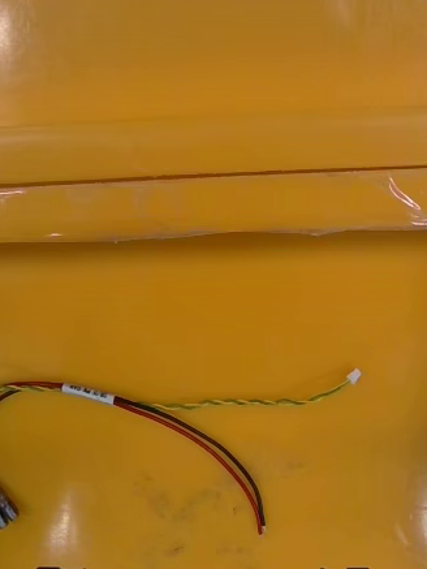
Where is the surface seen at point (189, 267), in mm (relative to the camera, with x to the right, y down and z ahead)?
(-10, -7, 213)

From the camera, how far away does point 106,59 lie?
19.8 centimetres

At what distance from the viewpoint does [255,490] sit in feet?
0.763

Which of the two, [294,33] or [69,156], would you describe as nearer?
[69,156]

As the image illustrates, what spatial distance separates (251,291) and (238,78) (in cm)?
8.1

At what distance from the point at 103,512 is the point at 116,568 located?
0.034 m

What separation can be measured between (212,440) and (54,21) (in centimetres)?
18.0

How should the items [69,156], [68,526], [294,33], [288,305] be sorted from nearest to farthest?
[69,156]
[294,33]
[288,305]
[68,526]

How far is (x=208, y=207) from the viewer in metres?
0.144

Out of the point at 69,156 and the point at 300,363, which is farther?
the point at 300,363

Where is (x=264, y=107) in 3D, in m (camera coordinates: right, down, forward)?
(0.019, -0.066, 0.200)

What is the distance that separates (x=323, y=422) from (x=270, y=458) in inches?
1.17

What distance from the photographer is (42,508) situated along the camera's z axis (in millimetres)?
238

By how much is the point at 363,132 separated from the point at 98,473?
0.185 m

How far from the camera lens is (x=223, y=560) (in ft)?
0.793

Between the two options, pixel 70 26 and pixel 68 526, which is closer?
pixel 70 26

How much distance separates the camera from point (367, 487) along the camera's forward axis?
232mm

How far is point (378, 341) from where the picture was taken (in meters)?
0.218

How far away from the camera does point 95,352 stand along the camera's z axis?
0.221 m

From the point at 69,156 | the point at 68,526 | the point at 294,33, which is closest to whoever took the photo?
the point at 69,156

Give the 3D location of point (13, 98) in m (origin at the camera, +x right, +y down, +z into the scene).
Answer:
(-0.076, -0.071, 0.201)

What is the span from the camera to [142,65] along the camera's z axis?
19.8cm

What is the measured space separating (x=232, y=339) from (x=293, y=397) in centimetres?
3.8
